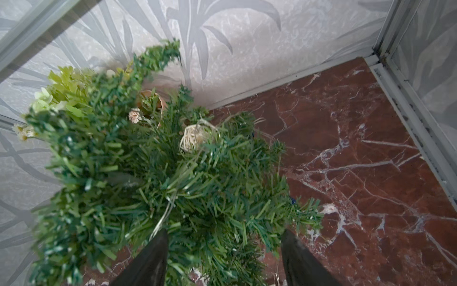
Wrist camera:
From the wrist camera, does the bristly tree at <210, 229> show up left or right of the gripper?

left

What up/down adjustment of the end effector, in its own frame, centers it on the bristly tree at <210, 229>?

down: 0.044 metres

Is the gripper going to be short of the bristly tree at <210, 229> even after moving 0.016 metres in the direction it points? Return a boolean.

true

